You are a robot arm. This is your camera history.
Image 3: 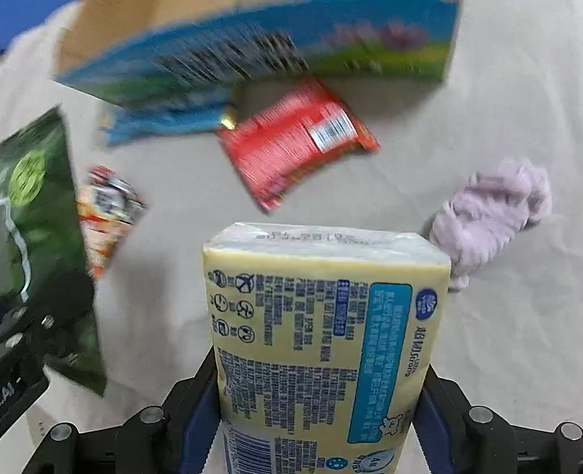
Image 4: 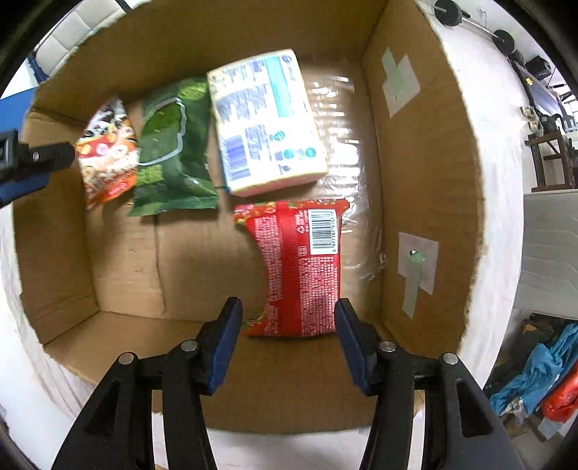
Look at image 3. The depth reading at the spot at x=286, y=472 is 0.094 m.
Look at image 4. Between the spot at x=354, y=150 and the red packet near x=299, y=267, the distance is 0.093 m.
